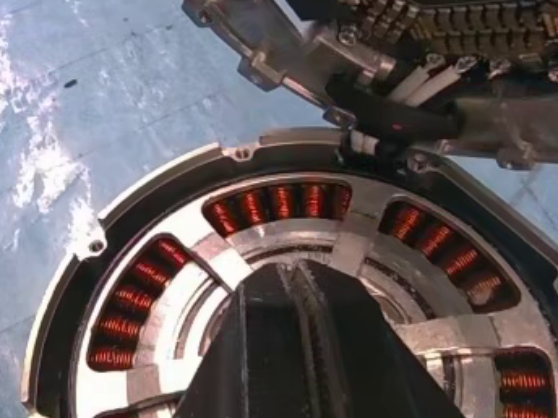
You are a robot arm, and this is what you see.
**Question:** Please identify which of point (x=166, y=153) and point (x=516, y=222) is nearest the camera.
**Answer:** point (x=516, y=222)

**Question:** Please identify which of point (x=146, y=342) and point (x=72, y=115) is nearest the camera.
**Answer:** point (x=146, y=342)

**Question:** Please identify which of point (x=190, y=60) and point (x=177, y=391) is nearest the camera.
**Answer:** point (x=177, y=391)

**Question:** Distance of point (x=166, y=153) relative to point (x=72, y=115), in inches? Digits only.
**Answer:** 1.2

**Question:** Can you estimate how far point (x=190, y=60) is from point (x=146, y=342), in inches? Digits only.
**Answer:** 4.1

**Question:** Please give distance of point (x=99, y=271) from point (x=516, y=222). I need it in inches. Digits only.
**Answer:** 3.0

**Question:** Estimate depth: point (x=99, y=271). I need it in inches. Digits only.
**Answer:** 4.6

